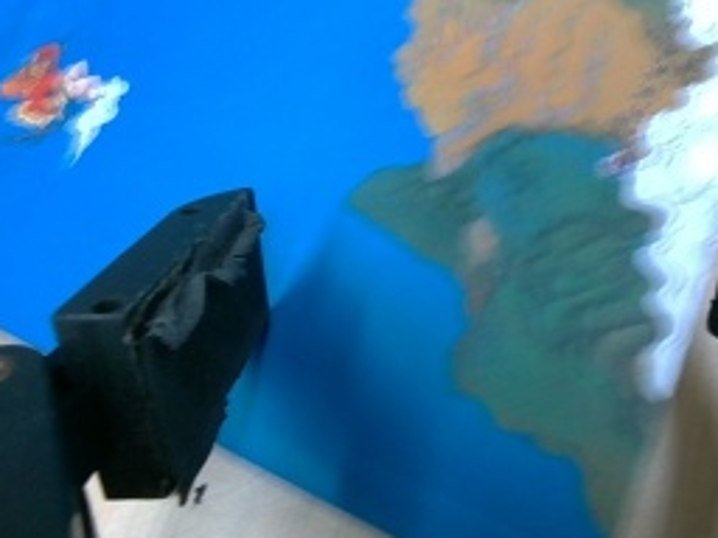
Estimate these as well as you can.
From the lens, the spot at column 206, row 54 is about 12.3 cm away.
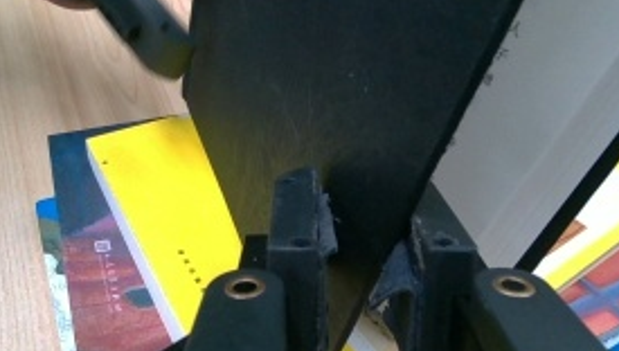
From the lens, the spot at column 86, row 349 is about 14.7 cm away.
